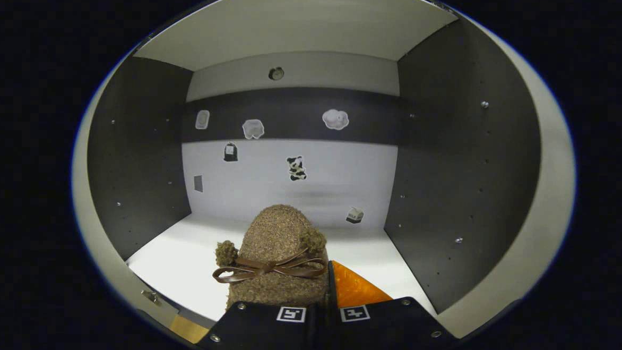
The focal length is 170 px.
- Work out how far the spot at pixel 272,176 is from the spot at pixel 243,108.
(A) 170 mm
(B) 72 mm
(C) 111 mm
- A
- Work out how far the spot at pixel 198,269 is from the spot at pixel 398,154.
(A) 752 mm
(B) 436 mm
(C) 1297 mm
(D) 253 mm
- B
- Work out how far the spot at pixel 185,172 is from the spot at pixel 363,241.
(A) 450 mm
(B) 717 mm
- A
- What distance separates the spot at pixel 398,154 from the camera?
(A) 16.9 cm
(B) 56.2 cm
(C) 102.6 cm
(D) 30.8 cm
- D
